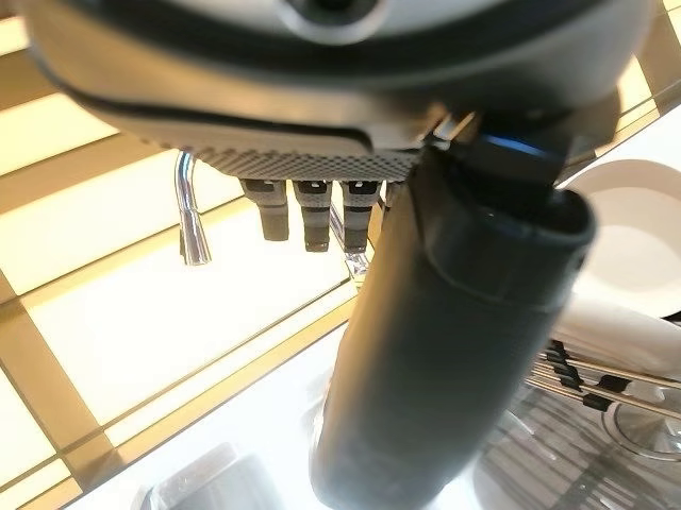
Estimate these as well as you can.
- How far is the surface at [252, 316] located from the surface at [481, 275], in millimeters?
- Around 592 mm
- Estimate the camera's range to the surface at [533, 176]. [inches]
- Around 2.1 in
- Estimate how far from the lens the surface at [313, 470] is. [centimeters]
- Around 9.5 cm
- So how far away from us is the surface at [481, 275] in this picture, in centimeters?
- Around 5.0 cm
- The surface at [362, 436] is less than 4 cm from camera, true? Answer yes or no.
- No
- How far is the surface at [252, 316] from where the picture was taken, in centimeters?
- Around 59.8 cm
